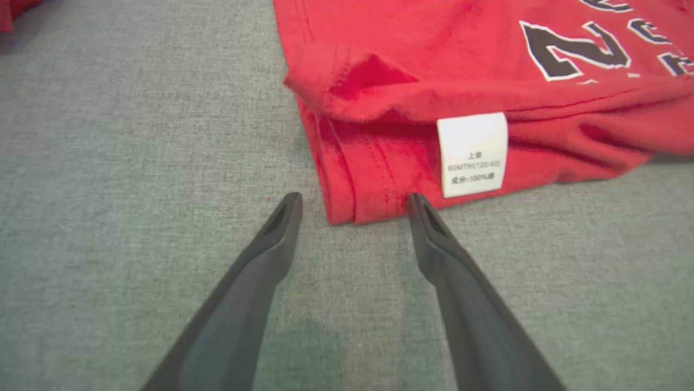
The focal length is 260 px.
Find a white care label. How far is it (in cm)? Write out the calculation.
Pixel: (471, 155)
Opposite edges: (471, 115), (477, 193)
Apparent size = √((477 - 471)² + (193 - 115)²) = 78 px
True size ≈ 3.1 cm
Depth = focal length · true size / apparent size = 260 · 3.1 / 78 = 10.3 cm
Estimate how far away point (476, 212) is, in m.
0.115
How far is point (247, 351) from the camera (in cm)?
6.4
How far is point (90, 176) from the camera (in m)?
0.104
